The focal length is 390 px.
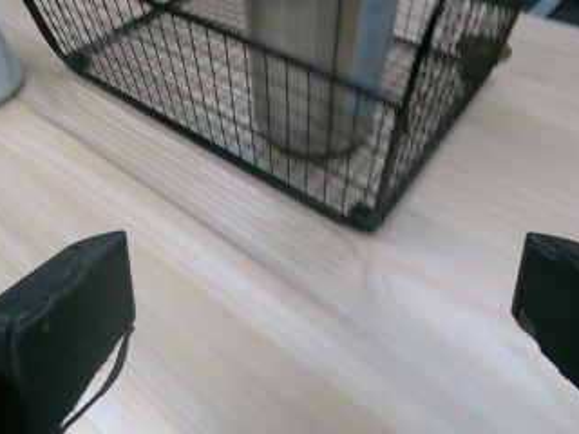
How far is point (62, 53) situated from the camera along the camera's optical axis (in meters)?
0.35

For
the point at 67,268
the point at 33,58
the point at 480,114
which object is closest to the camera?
the point at 67,268

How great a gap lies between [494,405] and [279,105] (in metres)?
0.20

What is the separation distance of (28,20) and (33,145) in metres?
0.20

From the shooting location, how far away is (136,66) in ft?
1.16

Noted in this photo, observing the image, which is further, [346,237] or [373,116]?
[373,116]

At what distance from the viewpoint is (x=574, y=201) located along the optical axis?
0.835 ft

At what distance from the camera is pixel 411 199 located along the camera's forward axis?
259 mm

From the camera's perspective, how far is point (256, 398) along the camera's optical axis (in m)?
0.19

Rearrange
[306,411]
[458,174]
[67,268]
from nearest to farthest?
[67,268]
[306,411]
[458,174]

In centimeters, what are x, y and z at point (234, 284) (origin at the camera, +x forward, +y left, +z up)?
(22.5, 3.2, -3.9)

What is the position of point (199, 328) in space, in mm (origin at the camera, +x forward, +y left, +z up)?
(210, 48, -60)

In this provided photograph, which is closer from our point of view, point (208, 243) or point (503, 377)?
point (503, 377)

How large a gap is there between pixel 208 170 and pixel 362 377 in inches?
6.58

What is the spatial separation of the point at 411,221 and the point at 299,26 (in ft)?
0.43

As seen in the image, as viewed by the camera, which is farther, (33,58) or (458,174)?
(33,58)

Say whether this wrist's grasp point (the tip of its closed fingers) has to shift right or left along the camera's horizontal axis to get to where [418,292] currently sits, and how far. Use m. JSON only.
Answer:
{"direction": "right", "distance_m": 0.064}

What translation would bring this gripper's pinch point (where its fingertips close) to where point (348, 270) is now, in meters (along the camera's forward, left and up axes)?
(0.116, -0.026, -0.025)

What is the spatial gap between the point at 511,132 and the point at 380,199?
145mm

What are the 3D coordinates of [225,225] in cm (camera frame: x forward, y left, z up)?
(24.9, 4.1, -0.5)

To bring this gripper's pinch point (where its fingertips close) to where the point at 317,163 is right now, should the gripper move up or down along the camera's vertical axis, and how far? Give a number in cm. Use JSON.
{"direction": "up", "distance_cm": 4.3}

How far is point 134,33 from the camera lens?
38.6 cm

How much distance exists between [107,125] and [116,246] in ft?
0.87

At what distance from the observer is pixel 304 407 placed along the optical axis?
0.19 m

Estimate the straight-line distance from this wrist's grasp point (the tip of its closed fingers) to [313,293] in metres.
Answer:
0.11

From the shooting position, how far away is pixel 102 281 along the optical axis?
72 mm

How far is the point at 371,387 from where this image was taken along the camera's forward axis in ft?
0.63
